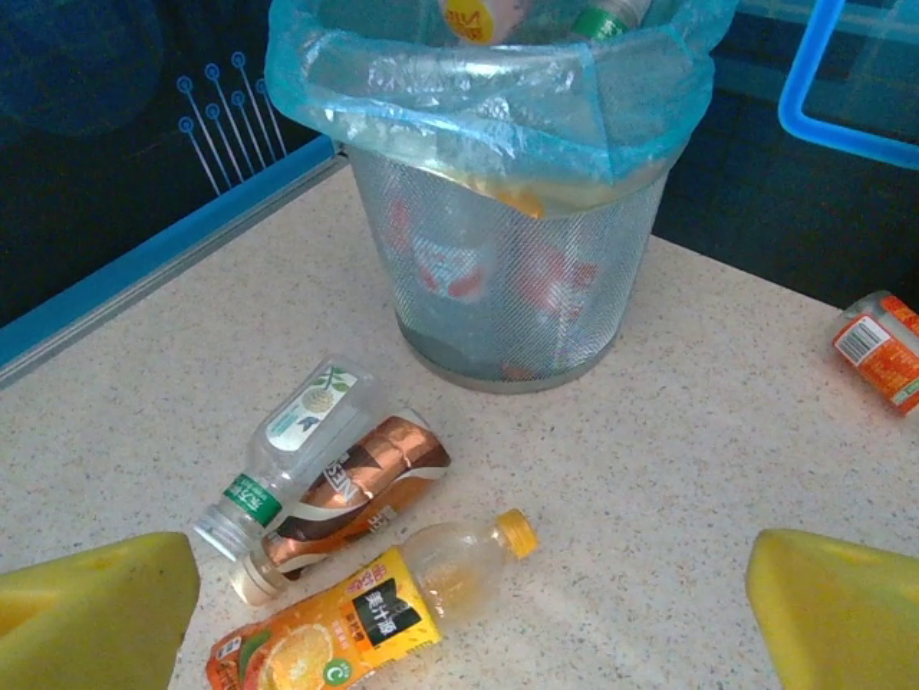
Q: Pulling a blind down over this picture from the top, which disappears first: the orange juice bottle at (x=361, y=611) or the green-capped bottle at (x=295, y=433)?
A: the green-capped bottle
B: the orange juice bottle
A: A
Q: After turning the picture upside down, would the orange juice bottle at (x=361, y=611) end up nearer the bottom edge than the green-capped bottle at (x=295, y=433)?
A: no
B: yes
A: A
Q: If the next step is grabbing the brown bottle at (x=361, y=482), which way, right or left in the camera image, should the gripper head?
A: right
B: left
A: B
